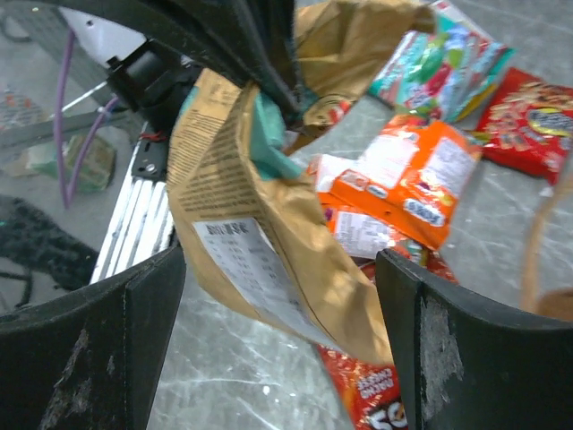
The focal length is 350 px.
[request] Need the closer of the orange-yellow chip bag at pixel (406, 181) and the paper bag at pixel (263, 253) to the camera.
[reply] The paper bag.
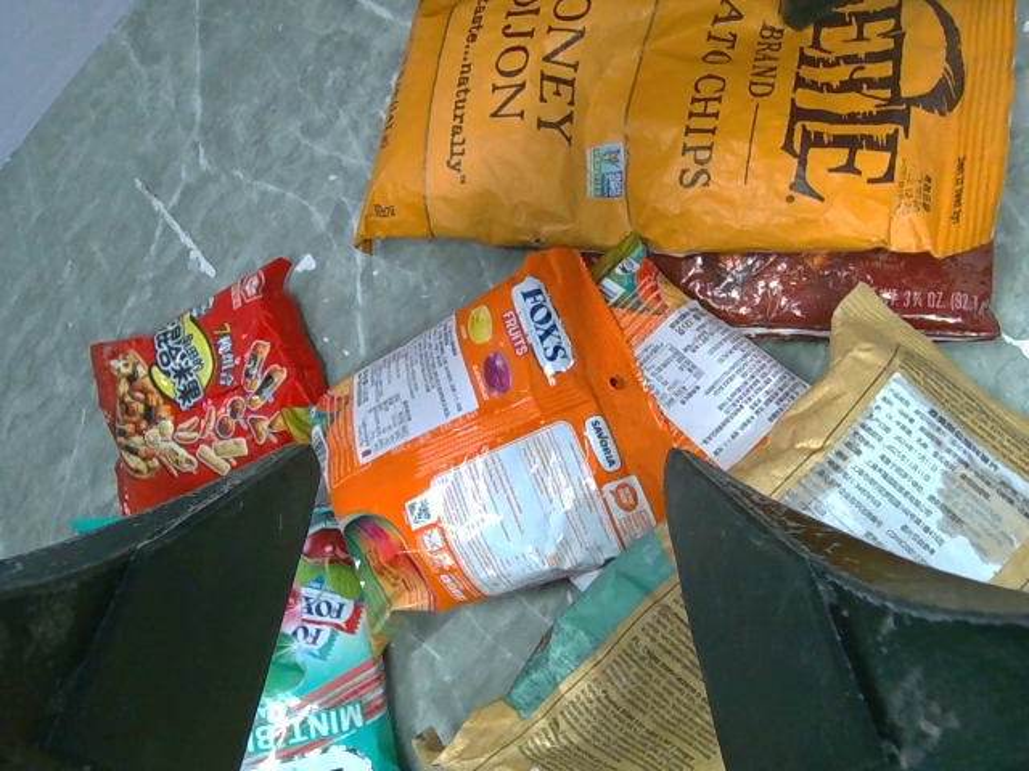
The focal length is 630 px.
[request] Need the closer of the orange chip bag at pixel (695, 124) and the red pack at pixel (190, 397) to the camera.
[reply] The orange chip bag.
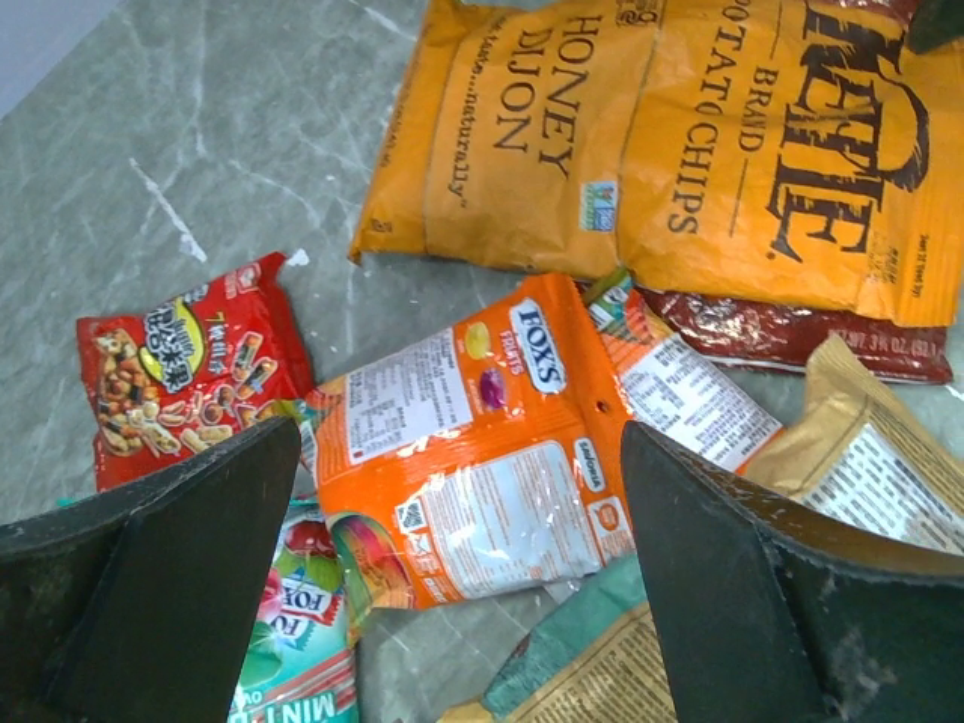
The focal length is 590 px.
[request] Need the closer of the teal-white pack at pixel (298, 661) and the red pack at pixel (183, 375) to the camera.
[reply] The teal-white pack.
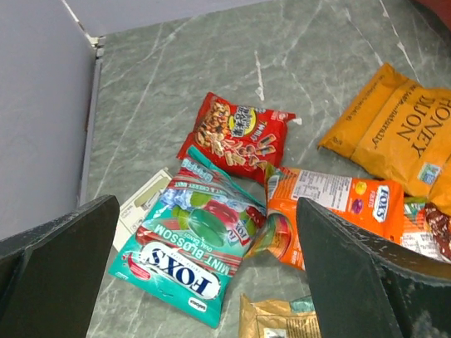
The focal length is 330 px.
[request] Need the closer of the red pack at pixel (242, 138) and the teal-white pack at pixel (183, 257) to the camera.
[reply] The teal-white pack.
